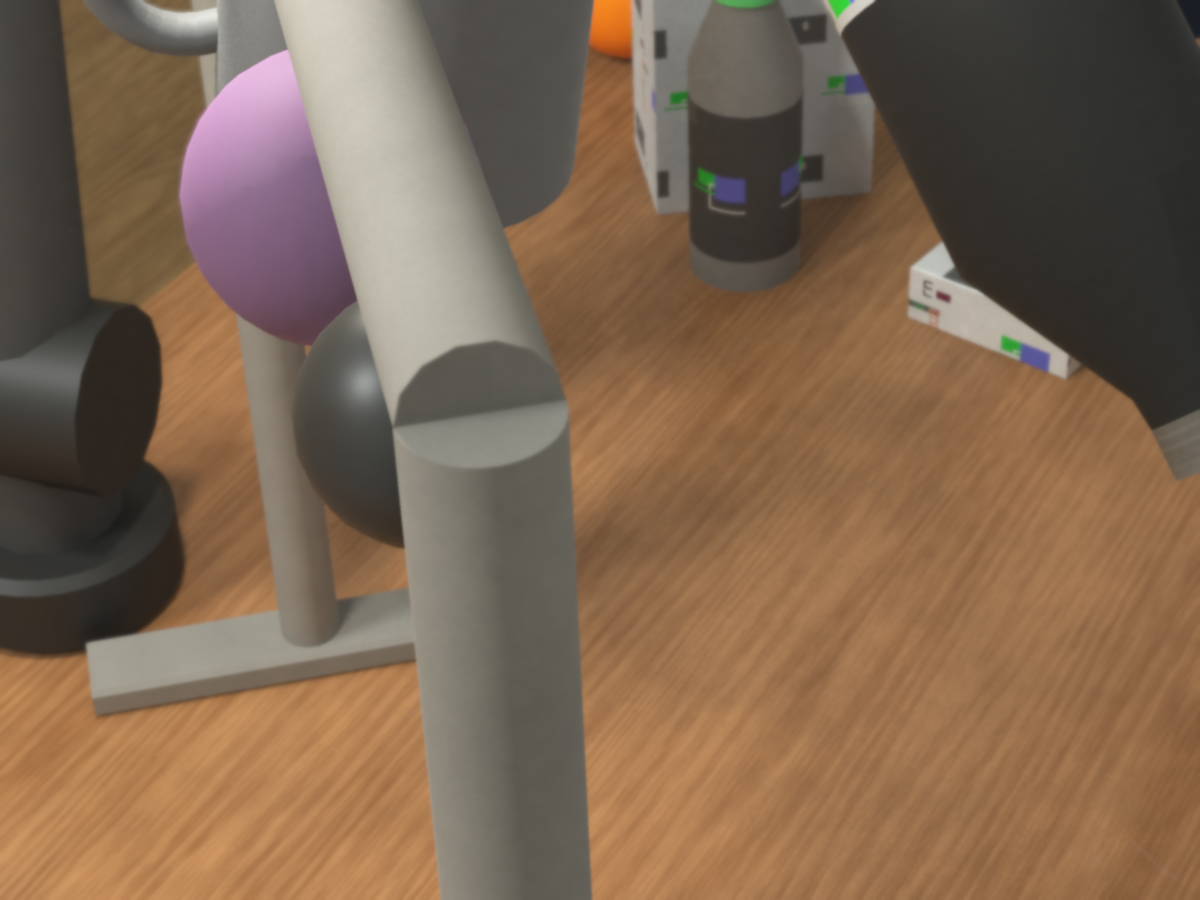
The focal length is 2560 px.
[request] Need depth of the surface at x=489, y=305 from the camera. [cm]
[reply] 30.4
[request] In this picture, how far from the camera is the surface at x=56, y=239? [cm]
[reply] 86.6
[request] Depth estimate for the surface at x=69, y=647, please. [cm]
[reply] 93.0
[request] Find the distance between the surface at x=975, y=884 and the camera. [cm]
[reply] 83.2
[request] what is distance of the surface at x=1085, y=568 to the camera
[cm]
[reply] 95.6
[request] Could you check if the surface at x=830, y=147 is closer to the camera than 59 centimetres? (yes/no)
[reply] no
[request] What depth would a depth sensor at the camera report for the surface at x=393, y=844? [cm]
[reply] 85.4
